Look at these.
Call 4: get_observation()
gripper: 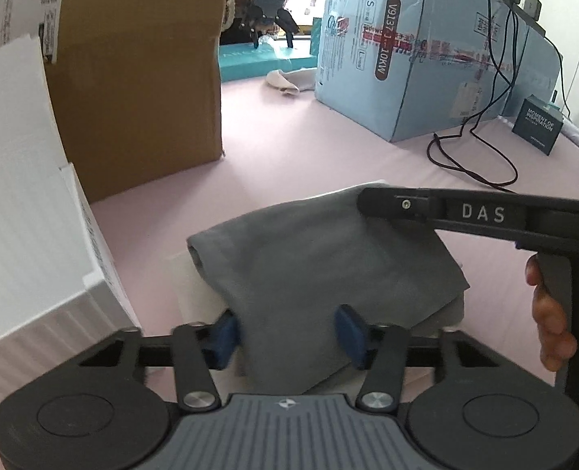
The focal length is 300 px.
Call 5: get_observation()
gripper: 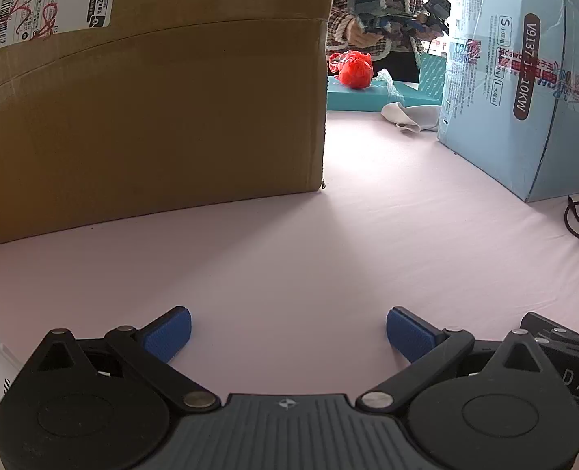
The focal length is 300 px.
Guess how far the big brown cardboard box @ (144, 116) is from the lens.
The camera's distance to the big brown cardboard box @ (144, 116) comes out to 7 inches.
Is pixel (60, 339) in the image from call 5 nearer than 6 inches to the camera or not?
Yep.
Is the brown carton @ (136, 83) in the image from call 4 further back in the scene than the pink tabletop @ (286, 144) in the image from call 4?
Nope.
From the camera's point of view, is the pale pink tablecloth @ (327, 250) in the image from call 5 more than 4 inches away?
Yep.
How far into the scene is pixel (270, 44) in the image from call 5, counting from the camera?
Pixel (270, 44) in the image from call 5 has a depth from the camera of 7 inches.
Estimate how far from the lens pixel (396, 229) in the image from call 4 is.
The picture puts pixel (396, 229) in the image from call 4 at a depth of 7 inches.
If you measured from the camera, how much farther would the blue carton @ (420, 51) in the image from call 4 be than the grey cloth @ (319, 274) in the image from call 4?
Taking the grey cloth @ (319, 274) in the image from call 4 as the reference, the blue carton @ (420, 51) in the image from call 4 is farther away by 6 inches.
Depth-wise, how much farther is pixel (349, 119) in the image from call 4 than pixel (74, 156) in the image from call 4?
The depth offset of pixel (349, 119) in the image from call 4 relative to pixel (74, 156) in the image from call 4 is 9 inches.
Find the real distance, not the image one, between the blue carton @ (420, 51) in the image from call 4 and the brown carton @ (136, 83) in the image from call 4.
The 3D distance between the blue carton @ (420, 51) in the image from call 4 and the brown carton @ (136, 83) in the image from call 4 comes to 13 inches.
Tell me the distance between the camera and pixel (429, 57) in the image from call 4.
From the lens, pixel (429, 57) in the image from call 4 is about 13 inches away.
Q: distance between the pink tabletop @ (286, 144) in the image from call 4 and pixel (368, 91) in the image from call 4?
The Euclidean distance from the pink tabletop @ (286, 144) in the image from call 4 to pixel (368, 91) in the image from call 4 measures 6 inches.
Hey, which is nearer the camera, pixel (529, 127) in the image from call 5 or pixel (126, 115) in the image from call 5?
When pixel (529, 127) in the image from call 5 and pixel (126, 115) in the image from call 5 are compared by distance to the camera, the closer is pixel (126, 115) in the image from call 5.
